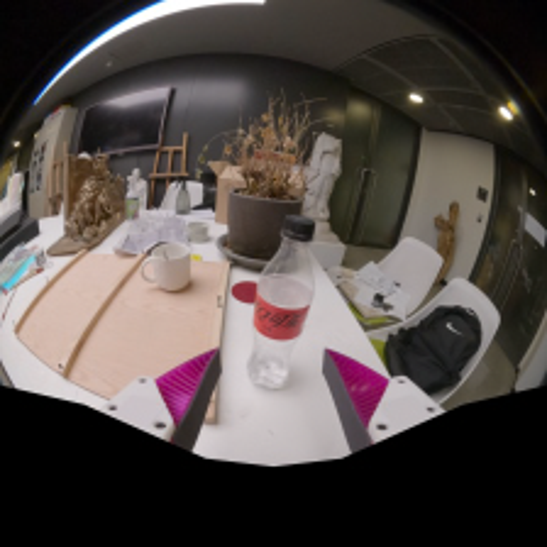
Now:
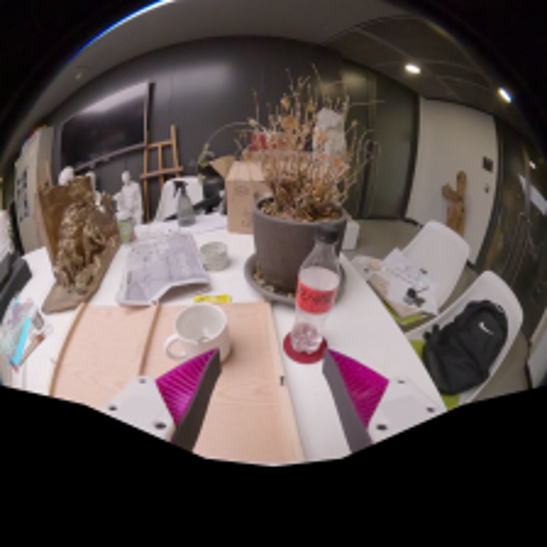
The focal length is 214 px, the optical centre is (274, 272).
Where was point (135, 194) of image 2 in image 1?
[142, 190]
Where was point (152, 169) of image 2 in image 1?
[161, 171]
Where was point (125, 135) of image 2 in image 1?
[141, 135]
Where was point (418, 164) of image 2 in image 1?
[414, 195]
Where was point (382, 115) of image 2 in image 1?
[382, 145]
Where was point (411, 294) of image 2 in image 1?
[378, 298]
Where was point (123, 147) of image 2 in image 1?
[138, 145]
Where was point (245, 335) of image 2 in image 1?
[204, 279]
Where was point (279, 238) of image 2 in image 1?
[242, 209]
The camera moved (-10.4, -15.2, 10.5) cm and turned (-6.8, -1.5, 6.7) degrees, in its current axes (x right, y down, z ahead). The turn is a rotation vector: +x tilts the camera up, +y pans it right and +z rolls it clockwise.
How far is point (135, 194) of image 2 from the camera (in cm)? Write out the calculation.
Same point in image 1: (142, 190)
Lens distortion: too large to triangulate
Depth: about 177.8 cm
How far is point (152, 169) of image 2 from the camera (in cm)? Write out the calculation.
Same point in image 1: (161, 171)
Lens distortion: too large to triangulate
Depth: about 191.8 cm
